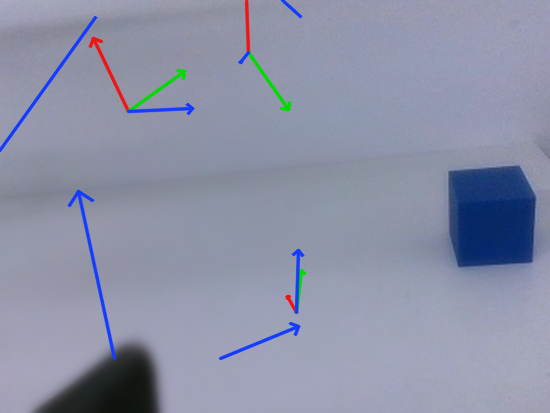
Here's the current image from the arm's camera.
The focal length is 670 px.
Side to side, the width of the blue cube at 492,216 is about 6cm.
